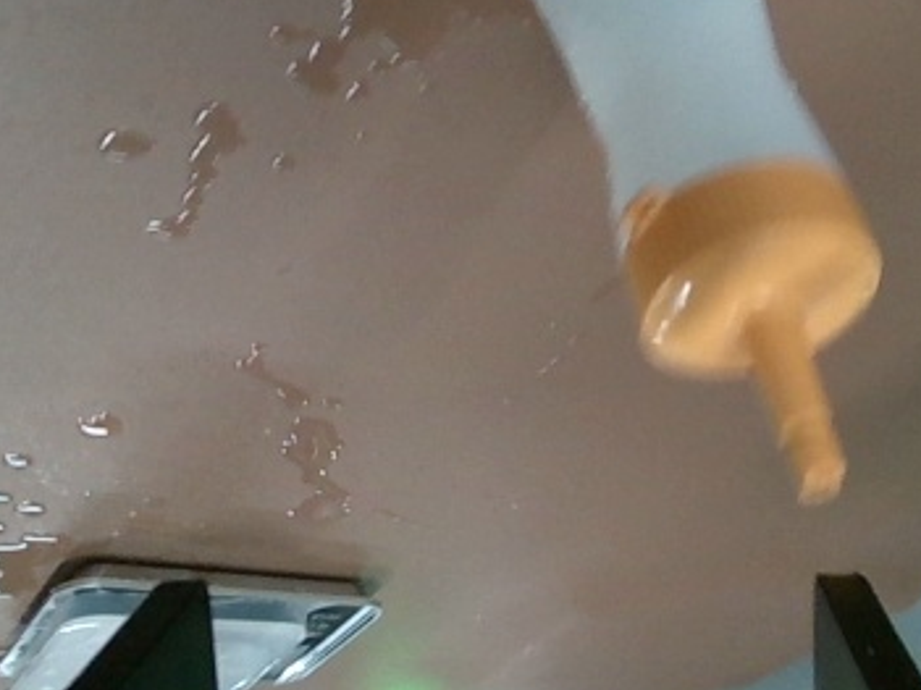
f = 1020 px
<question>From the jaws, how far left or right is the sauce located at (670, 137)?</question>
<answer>For the sauce located at (670, 137): 30 millimeters right.</answer>
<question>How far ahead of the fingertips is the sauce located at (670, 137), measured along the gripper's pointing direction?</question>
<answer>Around 64 millimeters to go.</answer>
